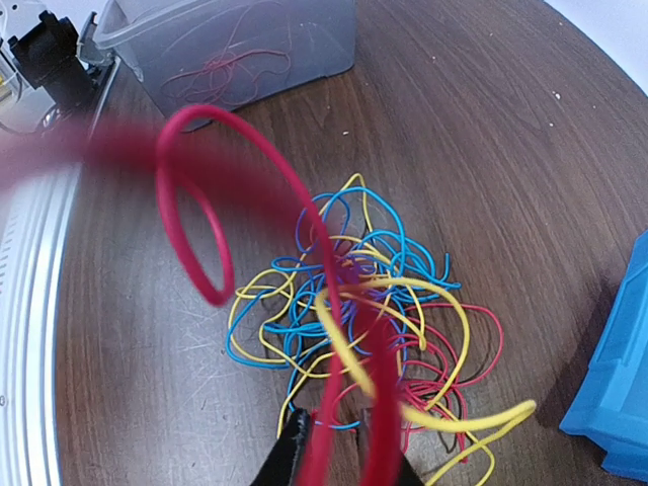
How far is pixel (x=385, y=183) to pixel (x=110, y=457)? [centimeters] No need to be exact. 29 cm
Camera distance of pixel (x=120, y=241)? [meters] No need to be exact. 0.26 m
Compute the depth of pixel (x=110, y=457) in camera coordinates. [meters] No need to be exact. 0.18 m
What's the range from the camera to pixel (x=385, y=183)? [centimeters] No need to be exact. 25 cm
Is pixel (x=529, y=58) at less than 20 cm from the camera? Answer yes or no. no
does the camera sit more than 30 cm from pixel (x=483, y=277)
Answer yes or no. no
